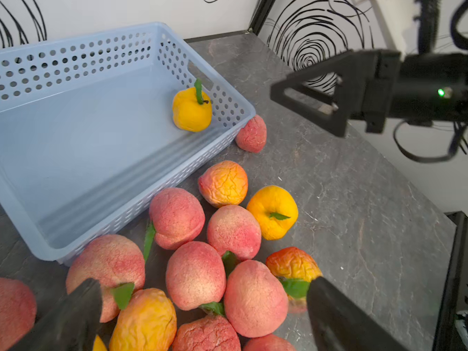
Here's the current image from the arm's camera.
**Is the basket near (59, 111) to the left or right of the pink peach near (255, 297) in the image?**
Left

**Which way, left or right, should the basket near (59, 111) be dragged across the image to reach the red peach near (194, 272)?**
Right

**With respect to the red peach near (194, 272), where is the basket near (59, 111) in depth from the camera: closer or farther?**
Farther

